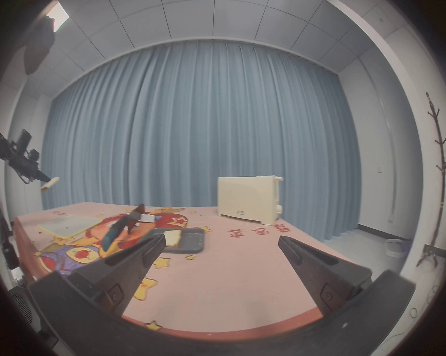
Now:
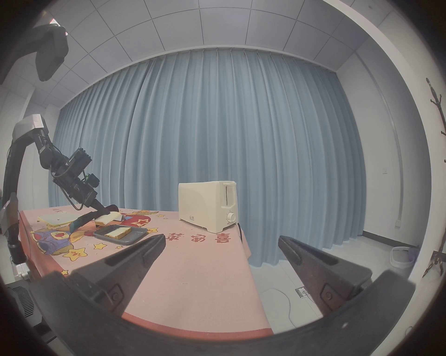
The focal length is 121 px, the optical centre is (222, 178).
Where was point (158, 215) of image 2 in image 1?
[189, 212]
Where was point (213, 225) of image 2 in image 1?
[270, 217]
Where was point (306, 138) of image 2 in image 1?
[311, 135]
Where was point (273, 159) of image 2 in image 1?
[282, 155]
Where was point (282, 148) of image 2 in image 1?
[290, 145]
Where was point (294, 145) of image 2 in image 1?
[301, 142]
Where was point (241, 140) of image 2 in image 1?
[252, 135]
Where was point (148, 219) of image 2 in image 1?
[183, 217]
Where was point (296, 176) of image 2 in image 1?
[302, 171]
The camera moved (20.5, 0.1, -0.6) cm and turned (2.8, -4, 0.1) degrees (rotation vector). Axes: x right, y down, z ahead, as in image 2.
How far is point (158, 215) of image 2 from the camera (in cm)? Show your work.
Same point in image 1: (189, 212)
Lens distortion: too large to triangulate
Depth by eye ≈ 55.2 cm
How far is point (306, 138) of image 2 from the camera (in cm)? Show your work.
Same point in image 1: (311, 135)
Lens distortion: too large to triangulate
Depth by eye ≈ 116.0 cm
